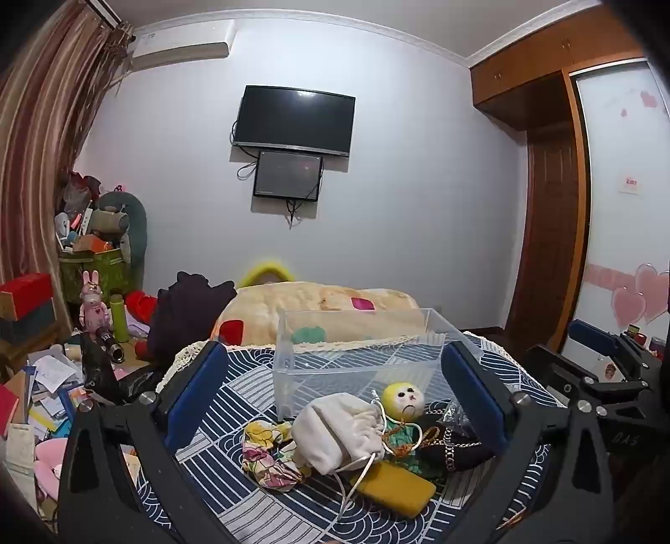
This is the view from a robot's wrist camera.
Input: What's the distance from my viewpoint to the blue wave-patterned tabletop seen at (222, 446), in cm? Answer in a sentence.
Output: The camera sees the blue wave-patterned tabletop seen at (222, 446) at a depth of 20.4 centimeters.
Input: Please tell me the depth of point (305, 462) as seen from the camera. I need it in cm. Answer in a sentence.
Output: Point (305, 462) is at a depth of 18.3 centimeters.
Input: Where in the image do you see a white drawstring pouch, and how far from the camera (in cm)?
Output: (337, 433), 17.2 centimeters
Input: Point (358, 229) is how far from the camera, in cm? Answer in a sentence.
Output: Point (358, 229) has a depth from the camera of 169.8 centimeters.
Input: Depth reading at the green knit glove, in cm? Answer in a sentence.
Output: There isn't a green knit glove in this view.
